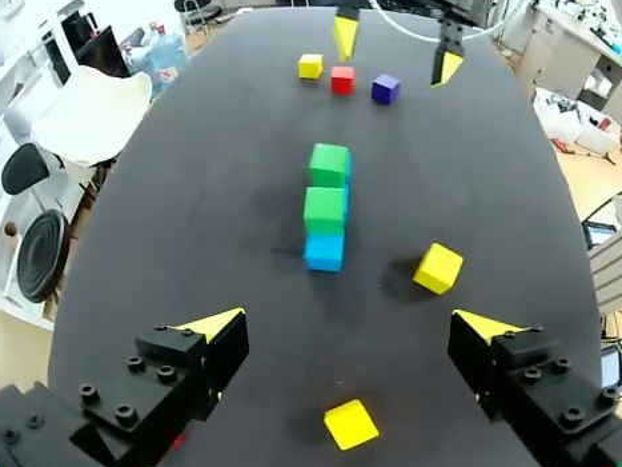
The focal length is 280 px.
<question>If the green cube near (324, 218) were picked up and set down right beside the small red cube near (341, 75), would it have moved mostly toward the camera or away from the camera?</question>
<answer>away from the camera</answer>
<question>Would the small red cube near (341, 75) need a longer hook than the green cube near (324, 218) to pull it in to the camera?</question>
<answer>yes</answer>
